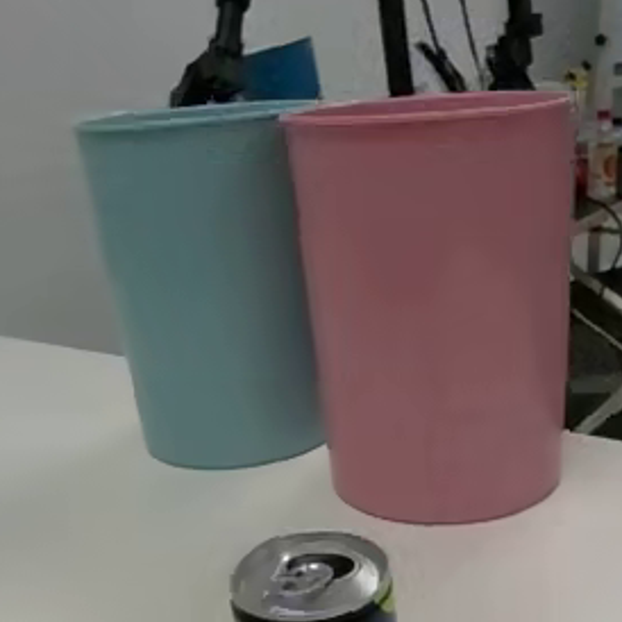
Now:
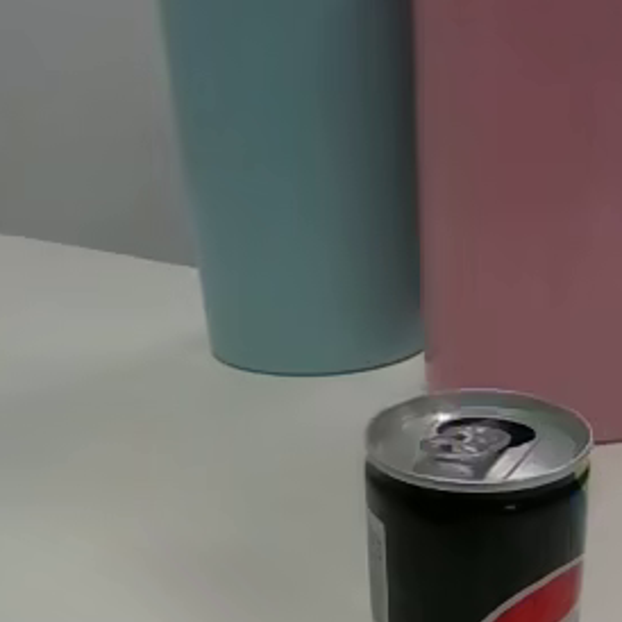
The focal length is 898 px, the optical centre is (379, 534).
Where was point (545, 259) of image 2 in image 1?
[412, 378]
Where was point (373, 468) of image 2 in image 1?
[235, 605]
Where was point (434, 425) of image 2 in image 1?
[280, 565]
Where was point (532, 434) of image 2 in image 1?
[352, 566]
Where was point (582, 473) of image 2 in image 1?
[381, 597]
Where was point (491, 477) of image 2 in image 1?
[317, 606]
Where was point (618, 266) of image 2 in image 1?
[471, 382]
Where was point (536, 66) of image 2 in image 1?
[389, 232]
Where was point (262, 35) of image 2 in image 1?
[171, 194]
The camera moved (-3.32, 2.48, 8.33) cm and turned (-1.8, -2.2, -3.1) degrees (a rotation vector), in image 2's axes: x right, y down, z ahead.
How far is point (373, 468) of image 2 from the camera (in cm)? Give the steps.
In image 1: (235, 605)
Lens distortion: small
Corrected for the turn = (235, 605) rotated by (1.8, 2.2, 3.1) degrees = (268, 569)
Shift in x = 268 - 373 = -105 px
Pixels from centre = 268 - 379 = -111 px
Depth = (focal length × move right - pixels from centre × move ahead) / shift = (898 × (-3.32) - (-111) × 8.33) / (-105) = (-2981.36 - (-924.63)) / (-105) = -2056.73 / (-105) = 19.6 cm
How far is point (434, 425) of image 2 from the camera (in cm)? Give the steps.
In image 1: (280, 565)
Lens distortion: small
Corrected for the turn = (280, 565) rotated by (1.8, 2.2, 3.1) degrees = (314, 532)
Shift in x = 314 - 434 = -120 px
Pixels from centre = 314 - 379 = -65 px
Depth = (focal length × move right - pixels from centre × move ahead) / shift = (898 × (-3.32) - (-65) × 8.33) / (-120) = (-2981.36 - (-541.45)) / (-120) = -2439.91 / (-120) = 20.3 cm
